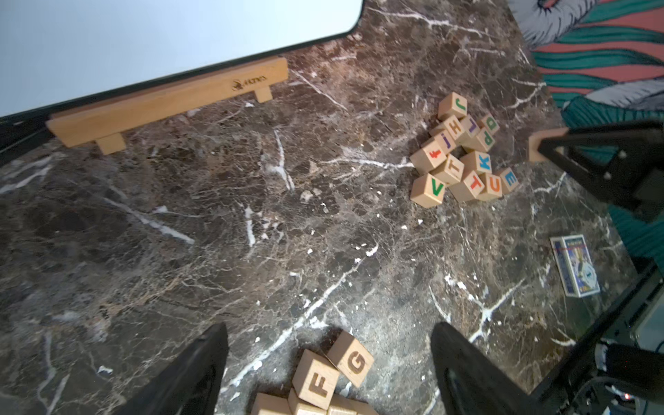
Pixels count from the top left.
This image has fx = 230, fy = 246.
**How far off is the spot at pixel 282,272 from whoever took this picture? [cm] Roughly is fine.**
25

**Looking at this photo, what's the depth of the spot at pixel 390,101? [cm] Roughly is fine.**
35

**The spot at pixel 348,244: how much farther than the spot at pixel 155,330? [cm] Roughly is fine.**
8

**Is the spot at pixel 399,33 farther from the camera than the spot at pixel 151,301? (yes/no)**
Yes.

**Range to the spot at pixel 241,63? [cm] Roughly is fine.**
23

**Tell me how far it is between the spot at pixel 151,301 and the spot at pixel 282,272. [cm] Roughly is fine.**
12

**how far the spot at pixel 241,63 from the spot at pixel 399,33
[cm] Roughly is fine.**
30

